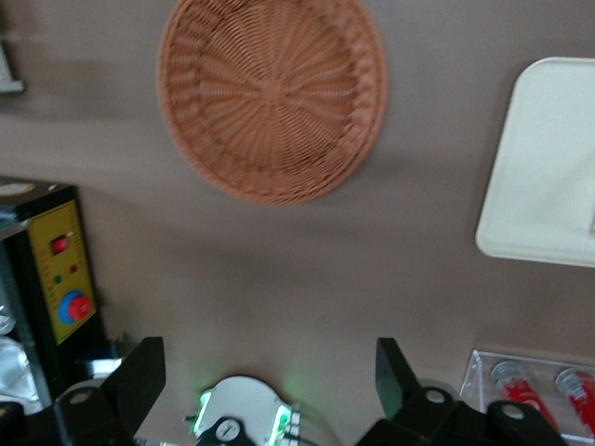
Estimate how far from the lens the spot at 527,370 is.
58.5 cm
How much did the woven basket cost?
I can't tell its price from the photo.
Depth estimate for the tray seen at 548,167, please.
47.5 cm
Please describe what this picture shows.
A robot gripper's view of a grey-brown surface with a round woven basket, a white tray, a black machine with a yellow control panel, and a clear container of red items.
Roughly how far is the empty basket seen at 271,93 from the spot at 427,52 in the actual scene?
20.5 cm
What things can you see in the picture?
Wicker basket, white tray, clear container with red-and-white items, black-and-yellow machine, white device with green lights, black gripper
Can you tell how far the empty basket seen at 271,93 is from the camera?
49.0 cm
